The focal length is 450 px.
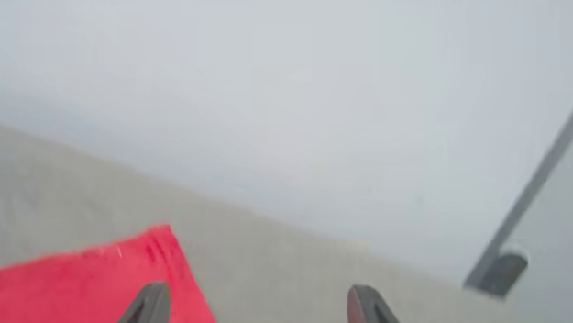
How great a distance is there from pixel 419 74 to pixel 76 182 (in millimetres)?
363

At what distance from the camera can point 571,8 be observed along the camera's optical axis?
433 mm

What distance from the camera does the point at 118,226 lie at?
0.316 m

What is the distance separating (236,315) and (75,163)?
193 millimetres

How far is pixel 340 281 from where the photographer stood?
1.017 feet

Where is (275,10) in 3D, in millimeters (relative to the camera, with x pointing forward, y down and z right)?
(505, -158, -13)

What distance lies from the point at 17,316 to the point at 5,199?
10.8 centimetres

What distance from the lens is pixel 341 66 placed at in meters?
0.520

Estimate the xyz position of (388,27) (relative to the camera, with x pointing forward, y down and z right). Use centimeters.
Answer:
(48.9, -13.3, 10.2)

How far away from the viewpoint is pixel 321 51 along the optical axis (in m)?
0.516

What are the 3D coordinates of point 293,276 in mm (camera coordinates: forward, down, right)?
(305, 79, 5)

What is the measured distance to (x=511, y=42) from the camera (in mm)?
466

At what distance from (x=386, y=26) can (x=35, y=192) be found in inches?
14.46

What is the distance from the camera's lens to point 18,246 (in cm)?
28.9

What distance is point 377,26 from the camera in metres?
0.492

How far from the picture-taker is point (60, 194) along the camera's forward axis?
333 millimetres
